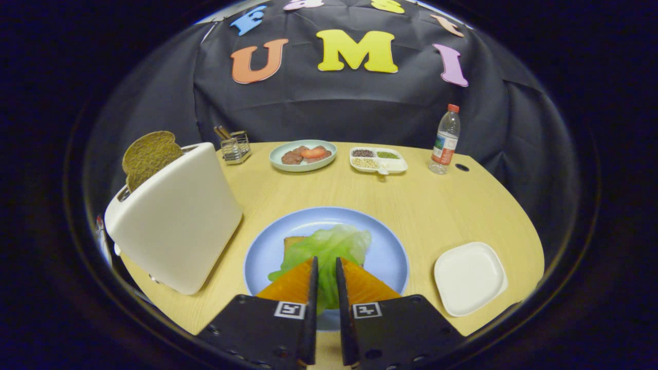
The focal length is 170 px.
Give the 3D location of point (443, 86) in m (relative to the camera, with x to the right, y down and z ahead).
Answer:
(0.515, -0.554, 0.480)

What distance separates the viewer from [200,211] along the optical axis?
0.523 feet

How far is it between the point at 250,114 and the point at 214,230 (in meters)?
0.716

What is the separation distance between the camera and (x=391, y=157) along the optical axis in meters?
0.479

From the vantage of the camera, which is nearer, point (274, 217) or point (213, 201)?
point (213, 201)

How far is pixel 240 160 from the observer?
472 mm

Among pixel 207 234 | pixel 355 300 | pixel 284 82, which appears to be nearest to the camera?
pixel 355 300

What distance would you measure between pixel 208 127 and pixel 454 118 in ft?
3.653

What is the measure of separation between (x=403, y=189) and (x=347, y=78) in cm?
58.2

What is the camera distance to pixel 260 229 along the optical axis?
25.6cm

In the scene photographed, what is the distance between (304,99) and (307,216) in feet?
2.030

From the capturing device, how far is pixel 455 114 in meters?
0.307

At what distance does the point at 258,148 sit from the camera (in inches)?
23.89

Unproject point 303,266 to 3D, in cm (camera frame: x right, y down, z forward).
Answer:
(-2.6, 7.4, 12.2)

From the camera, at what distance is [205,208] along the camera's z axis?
0.551 ft

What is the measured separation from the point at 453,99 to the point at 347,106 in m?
0.538

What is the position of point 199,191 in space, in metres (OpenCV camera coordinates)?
(-0.170, 0.004, 0.157)

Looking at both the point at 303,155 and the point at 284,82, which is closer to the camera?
the point at 303,155

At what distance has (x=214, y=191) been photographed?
0.188m

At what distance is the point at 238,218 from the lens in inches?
9.68

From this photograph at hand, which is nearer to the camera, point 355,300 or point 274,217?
point 355,300

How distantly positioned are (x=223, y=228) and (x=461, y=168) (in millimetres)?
682

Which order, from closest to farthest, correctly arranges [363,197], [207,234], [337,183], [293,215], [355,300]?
[355,300] → [207,234] → [293,215] → [363,197] → [337,183]
